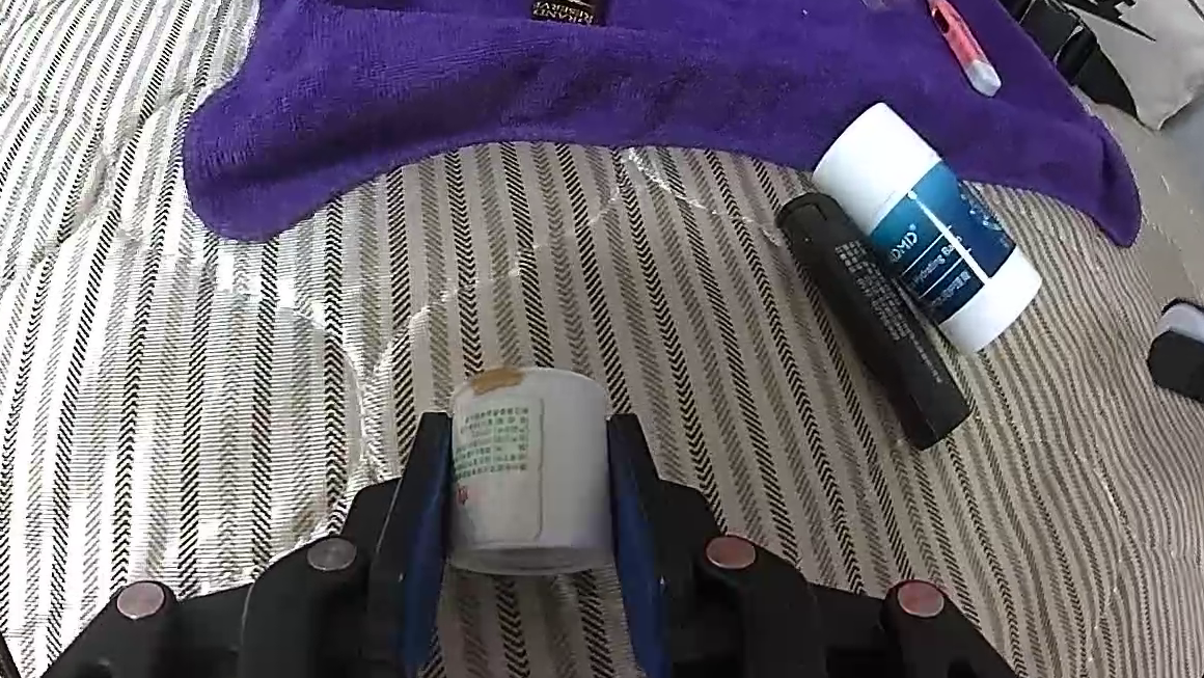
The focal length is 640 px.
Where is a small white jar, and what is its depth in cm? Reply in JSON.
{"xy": [526, 464], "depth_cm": 9.7}
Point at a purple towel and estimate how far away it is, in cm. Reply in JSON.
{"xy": [694, 48], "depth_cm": 15.9}
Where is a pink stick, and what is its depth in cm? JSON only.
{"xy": [964, 54], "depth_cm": 25.5}
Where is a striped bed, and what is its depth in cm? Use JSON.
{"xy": [18, 329], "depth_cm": 12.2}
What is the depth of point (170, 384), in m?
0.12
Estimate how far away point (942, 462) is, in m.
0.14
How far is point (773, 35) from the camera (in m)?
0.23
